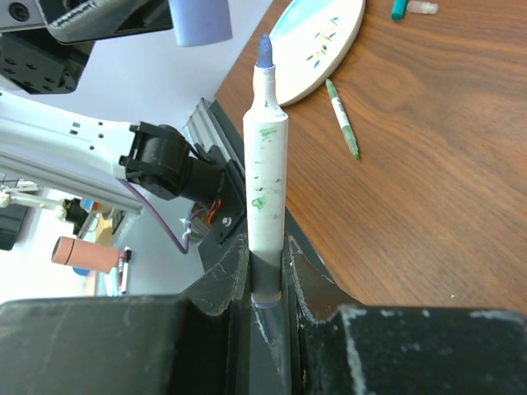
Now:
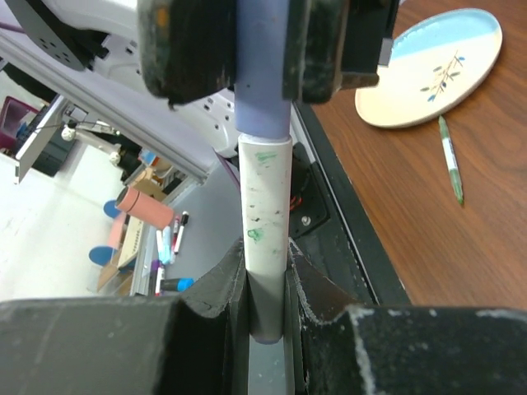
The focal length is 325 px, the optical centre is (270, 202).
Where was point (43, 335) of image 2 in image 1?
on the gripper
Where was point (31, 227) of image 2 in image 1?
out of view
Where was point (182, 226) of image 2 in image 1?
[126, 263]
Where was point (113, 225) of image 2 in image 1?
[86, 282]
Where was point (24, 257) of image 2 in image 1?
out of view
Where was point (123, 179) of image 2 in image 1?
[75, 233]
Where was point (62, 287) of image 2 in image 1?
hidden
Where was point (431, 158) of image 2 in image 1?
[326, 122]
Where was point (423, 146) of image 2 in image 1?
[318, 113]
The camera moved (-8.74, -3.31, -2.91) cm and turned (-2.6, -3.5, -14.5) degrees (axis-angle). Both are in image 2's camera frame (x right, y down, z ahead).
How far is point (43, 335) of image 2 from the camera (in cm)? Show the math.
Same point in image 1: it moves with the camera, so can't triangulate
Depth by eye ~ 3.2 cm
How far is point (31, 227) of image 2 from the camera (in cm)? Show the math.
Same point in image 1: out of view, so can't triangulate
Depth by eye ~ 239.5 cm
